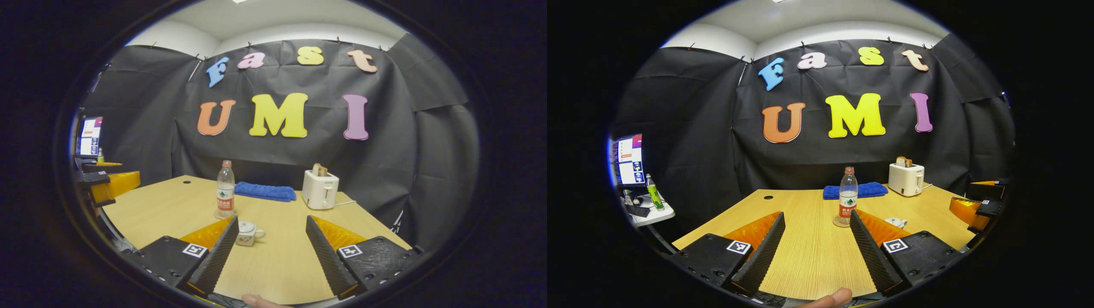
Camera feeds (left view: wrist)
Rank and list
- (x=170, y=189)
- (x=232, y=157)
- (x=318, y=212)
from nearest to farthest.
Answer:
(x=318, y=212) < (x=170, y=189) < (x=232, y=157)

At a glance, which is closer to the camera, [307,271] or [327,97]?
[307,271]

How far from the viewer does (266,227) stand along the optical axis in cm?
46.0

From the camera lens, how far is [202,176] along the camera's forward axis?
982 mm

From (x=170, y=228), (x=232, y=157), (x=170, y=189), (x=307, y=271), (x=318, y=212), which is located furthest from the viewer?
(x=232, y=157)

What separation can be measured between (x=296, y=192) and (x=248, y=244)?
0.589 meters

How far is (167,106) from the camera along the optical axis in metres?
0.863

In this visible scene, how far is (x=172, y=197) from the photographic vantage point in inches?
22.64

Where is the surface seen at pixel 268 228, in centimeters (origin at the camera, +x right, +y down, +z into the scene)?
(-0.9, 24.1, 44.9)

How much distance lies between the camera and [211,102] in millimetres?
912

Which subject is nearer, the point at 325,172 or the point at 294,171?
the point at 325,172

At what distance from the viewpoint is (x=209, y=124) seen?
921 mm

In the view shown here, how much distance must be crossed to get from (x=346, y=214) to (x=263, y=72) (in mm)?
1122

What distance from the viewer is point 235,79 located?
874 millimetres

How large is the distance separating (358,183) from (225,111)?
40.67 inches

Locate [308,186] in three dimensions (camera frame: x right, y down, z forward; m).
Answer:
(0.185, 0.108, 0.692)

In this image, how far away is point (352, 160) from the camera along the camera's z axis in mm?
725

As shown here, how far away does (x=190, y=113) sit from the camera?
2.989ft

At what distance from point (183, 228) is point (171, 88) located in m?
1.323

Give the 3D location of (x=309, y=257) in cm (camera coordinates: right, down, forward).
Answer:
(10.0, 27.0, 28.5)

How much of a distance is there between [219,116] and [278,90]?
46.0cm

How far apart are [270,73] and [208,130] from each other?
0.647 meters

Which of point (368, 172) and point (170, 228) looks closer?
point (170, 228)
